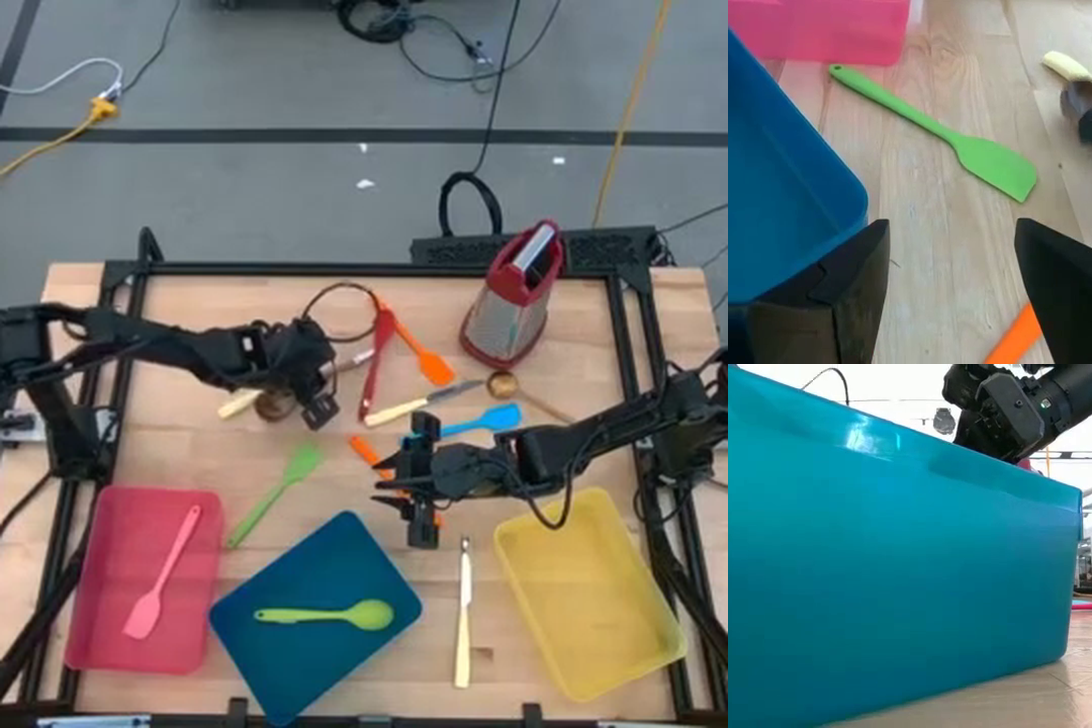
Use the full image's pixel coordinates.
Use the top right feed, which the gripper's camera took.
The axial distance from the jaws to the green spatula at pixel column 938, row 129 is 7.2 in.
